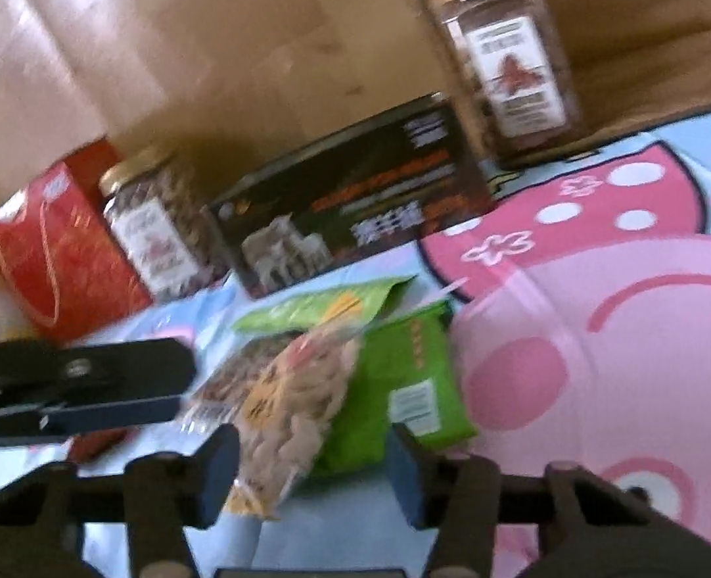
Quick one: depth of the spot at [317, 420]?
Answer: Approximately 16.1 centimetres
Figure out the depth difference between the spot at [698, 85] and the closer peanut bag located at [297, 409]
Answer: Approximately 18.8 centimetres
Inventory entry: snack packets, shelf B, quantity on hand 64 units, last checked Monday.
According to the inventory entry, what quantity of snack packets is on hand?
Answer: The quantity on hand is 64 units.
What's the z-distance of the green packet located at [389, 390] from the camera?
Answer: Approximately 17.5 centimetres
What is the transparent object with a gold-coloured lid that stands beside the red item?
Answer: A jar with a white label.
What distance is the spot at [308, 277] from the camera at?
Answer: Approximately 34.8 centimetres
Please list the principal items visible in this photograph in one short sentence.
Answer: The view contains a red box, two jars with white labels, a dark box, green packets, clear bags of food, a pink cartoon-printed cloth and black gripper parts.
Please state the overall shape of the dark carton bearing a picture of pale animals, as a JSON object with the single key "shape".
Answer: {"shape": "rectangular box"}
